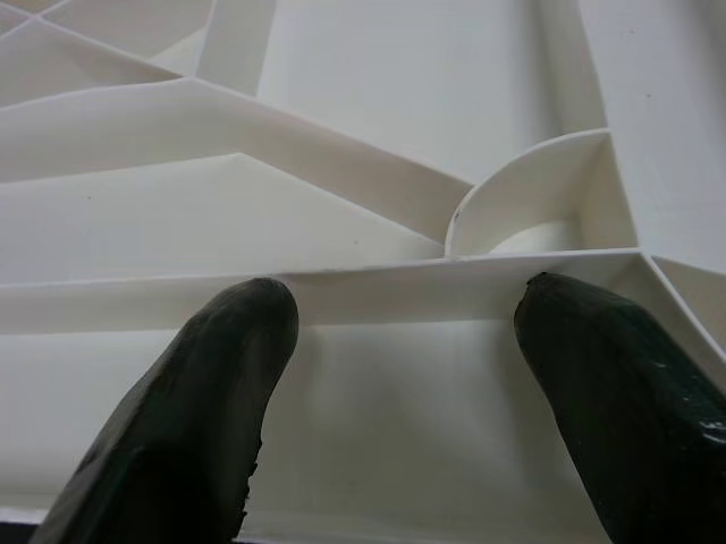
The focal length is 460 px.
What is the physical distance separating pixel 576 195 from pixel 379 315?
0.187ft

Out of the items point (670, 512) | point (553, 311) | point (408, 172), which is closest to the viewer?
point (670, 512)

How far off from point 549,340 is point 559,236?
3.8 centimetres

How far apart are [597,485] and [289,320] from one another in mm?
62

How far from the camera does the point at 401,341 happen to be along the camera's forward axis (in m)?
0.115

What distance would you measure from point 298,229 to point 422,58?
76mm

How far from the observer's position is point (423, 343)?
114 mm

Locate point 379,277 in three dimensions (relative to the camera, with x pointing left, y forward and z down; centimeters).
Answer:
(-0.3, 10.3, 0.2)

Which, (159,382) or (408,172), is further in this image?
(408,172)

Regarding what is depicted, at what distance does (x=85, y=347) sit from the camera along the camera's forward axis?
133 millimetres

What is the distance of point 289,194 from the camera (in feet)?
0.460

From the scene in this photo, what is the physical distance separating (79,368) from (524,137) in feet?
0.467

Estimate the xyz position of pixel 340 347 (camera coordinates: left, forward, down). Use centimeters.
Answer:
(0.7, 11.7, 2.0)

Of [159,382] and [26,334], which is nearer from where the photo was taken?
[159,382]

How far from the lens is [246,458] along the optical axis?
0.074m

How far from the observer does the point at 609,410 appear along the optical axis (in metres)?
0.066

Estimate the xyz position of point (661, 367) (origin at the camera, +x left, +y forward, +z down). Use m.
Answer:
(-0.039, 0.061, 0.013)

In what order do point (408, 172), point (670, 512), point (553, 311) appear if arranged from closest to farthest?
point (670, 512)
point (553, 311)
point (408, 172)

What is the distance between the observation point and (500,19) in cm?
15.7

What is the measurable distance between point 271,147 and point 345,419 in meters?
0.084

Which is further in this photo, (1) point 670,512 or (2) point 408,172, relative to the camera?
(2) point 408,172

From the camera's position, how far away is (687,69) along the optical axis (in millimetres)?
118

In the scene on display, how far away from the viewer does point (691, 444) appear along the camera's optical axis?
5.4cm
